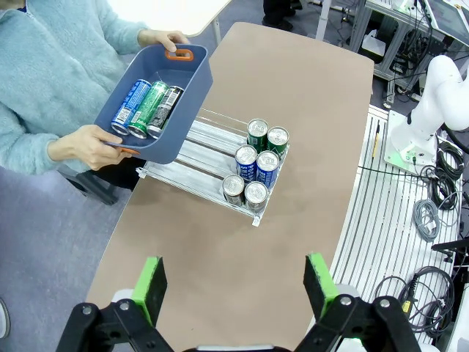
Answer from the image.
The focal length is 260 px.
The breadth of the blue can at (246, 154) is about 1.7 inches.
